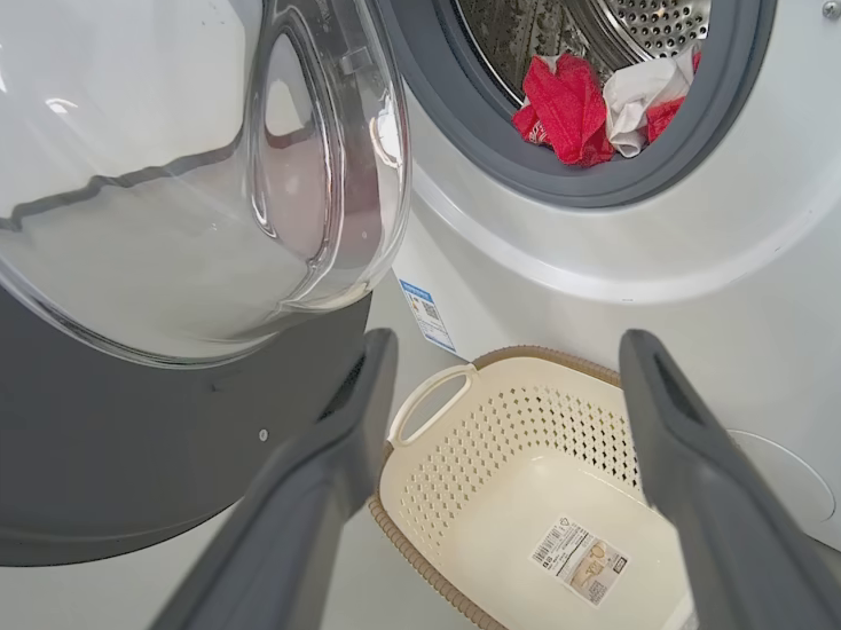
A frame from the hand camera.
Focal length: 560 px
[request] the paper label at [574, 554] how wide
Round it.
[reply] 2 inches
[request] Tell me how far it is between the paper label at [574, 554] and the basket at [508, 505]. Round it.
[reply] 4 inches
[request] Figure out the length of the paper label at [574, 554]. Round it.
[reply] 3 inches
